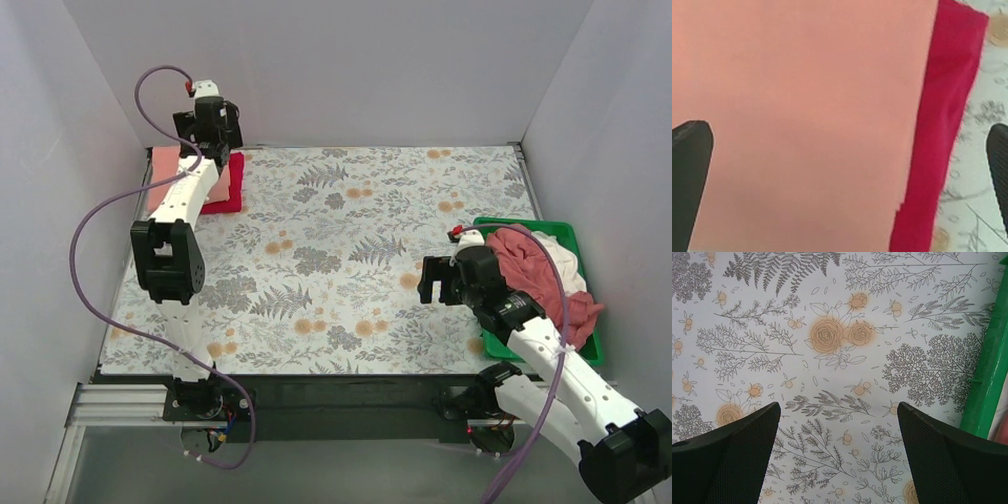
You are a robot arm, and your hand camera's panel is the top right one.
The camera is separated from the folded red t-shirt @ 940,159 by 327 mm.
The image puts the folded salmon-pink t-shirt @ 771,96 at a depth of 319 mm.
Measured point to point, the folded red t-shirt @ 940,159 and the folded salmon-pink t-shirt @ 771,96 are 119 mm apart.
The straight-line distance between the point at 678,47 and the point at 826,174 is 136 mm.
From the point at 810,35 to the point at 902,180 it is 111 mm.
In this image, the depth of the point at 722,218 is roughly 311 mm.
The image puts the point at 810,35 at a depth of 320 mm.
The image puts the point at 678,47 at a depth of 335 mm.
